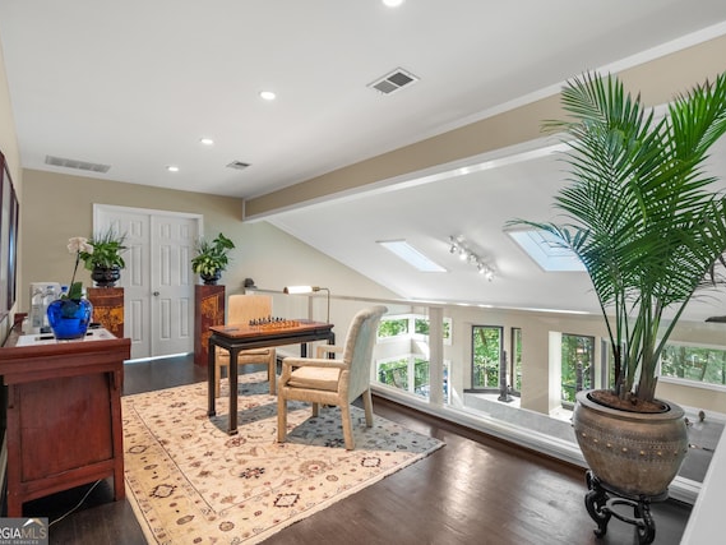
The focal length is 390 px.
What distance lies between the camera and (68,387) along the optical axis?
7.12 ft

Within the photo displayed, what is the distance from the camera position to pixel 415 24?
2027 mm

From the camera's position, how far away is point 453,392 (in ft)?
12.0

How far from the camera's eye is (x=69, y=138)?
3.89 metres

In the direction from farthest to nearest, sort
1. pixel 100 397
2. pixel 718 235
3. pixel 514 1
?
pixel 100 397 → pixel 514 1 → pixel 718 235

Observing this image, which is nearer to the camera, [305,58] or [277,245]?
[305,58]

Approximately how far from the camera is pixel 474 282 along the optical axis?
6.43 metres

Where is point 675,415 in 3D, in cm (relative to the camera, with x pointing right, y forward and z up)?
(136, 164, -62)

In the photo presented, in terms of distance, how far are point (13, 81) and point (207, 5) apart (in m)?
1.83

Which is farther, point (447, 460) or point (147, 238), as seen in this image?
point (147, 238)

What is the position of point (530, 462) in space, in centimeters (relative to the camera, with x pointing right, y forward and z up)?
(113, 259, -129)

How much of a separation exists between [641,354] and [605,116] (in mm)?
1098

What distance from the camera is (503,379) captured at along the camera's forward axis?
152 inches

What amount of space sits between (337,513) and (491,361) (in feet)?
7.71

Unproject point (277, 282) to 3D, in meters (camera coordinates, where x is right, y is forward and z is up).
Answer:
(-1.52, 7.00, -0.18)

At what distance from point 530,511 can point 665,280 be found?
1.39m

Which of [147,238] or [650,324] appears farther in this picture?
[147,238]

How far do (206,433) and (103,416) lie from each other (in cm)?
98

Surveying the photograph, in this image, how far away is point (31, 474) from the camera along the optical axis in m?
2.06

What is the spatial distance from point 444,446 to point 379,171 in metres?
2.65

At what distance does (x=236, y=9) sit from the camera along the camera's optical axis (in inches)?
77.0

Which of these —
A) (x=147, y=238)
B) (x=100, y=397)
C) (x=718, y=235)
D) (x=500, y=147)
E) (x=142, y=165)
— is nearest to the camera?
(x=718, y=235)

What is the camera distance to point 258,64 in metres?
2.45
